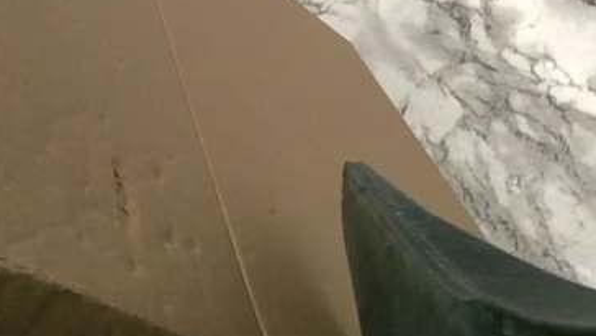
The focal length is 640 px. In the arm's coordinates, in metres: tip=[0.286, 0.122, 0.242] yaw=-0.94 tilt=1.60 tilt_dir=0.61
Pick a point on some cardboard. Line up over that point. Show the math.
Cardboard: pixel (154, 323)
Going straight down, the gripper lands at: (209, 174)
Offset right in the picture ≈ 0.018 m, ignoring height (the point only appears left of the landing spot because of the viewpoint)
Offset up in the picture ≈ -0.052 m
Picture right, in the arm's axes = (cos(yaw), sin(yaw)) = (cos(-0.94), sin(-0.94)) = (0.590, -0.808)
Picture up, in the arm's axes = (-sin(yaw), cos(yaw)) = (0.808, 0.590)
Move = offset right × picture right + offset up × picture up = 0.018 × (0.590, -0.808) + (-0.052) × (0.808, 0.590) = (-0.031, -0.045) m
Goal = tip + move = (0.286, 0.122) + (-0.031, -0.045) = (0.255, 0.077) m
Length of the move = √((-0.031)² + (-0.045)²) = 0.055 m
Lined up already (within 0.02 m)? 0.055 ≥ 0.02, so no
